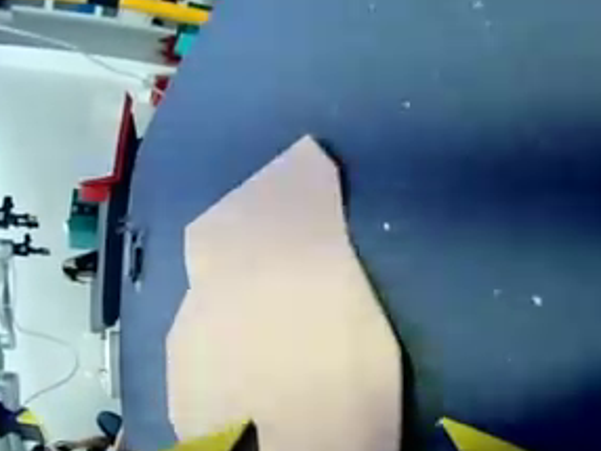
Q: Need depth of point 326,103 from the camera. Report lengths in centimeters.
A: 17.9 centimeters.
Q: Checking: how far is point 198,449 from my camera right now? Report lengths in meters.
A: 0.092 meters.
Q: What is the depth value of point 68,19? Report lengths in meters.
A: 2.892 meters.
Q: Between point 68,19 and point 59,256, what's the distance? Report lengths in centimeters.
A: 186.2 centimeters.
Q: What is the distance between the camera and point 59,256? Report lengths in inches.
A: 110.8 inches.
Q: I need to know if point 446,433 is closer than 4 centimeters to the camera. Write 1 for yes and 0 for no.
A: 0
